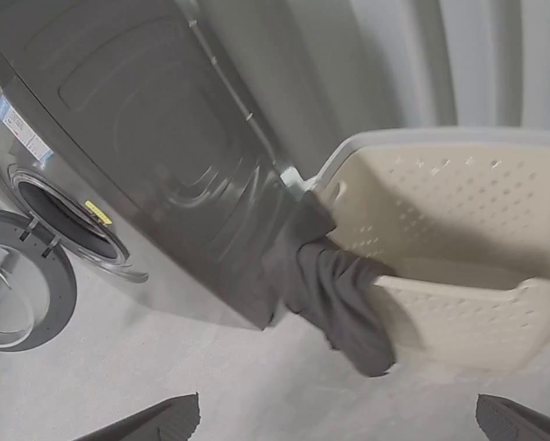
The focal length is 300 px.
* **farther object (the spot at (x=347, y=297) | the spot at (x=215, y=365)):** The spot at (x=215, y=365).
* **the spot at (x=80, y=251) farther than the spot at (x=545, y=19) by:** 417 millimeters.
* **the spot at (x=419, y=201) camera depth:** 532 millimeters.
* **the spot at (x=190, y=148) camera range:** 590 millimeters.
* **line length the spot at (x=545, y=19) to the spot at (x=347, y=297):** 724 millimeters.
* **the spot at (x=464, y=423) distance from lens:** 393 millimeters.
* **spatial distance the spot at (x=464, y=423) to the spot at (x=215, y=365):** 622 millimeters.
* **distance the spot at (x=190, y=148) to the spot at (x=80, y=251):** 531 millimeters.
